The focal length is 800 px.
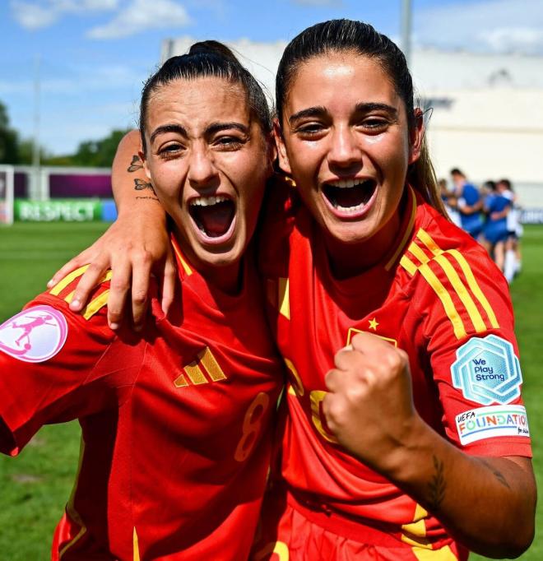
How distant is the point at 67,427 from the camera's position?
7059 mm

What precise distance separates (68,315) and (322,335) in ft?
2.87

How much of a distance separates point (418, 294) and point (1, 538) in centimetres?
343

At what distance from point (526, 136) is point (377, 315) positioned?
167ft

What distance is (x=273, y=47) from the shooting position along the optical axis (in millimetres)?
21719

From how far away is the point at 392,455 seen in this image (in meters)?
1.74

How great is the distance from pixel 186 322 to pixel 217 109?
716 millimetres

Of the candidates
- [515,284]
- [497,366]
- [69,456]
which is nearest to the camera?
[497,366]

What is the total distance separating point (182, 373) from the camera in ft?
8.57

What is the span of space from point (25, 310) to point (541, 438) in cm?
518

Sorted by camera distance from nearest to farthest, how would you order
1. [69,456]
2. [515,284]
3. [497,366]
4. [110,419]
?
1. [497,366]
2. [110,419]
3. [69,456]
4. [515,284]

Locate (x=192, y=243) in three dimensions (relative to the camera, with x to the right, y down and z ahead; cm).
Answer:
(-27, -13, 274)

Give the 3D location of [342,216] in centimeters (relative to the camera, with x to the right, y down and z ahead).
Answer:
(23, -21, 262)

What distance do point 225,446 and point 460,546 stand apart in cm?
90

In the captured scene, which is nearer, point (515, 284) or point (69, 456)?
point (69, 456)

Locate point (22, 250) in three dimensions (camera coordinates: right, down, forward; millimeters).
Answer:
(-7218, -871, 23062)

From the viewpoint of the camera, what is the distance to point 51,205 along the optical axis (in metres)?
38.7

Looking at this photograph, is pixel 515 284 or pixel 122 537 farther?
pixel 515 284

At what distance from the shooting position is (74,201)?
131 feet

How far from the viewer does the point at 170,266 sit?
8.87ft

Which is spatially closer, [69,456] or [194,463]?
[194,463]

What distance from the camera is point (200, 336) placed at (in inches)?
105

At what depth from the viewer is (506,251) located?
17.2 m
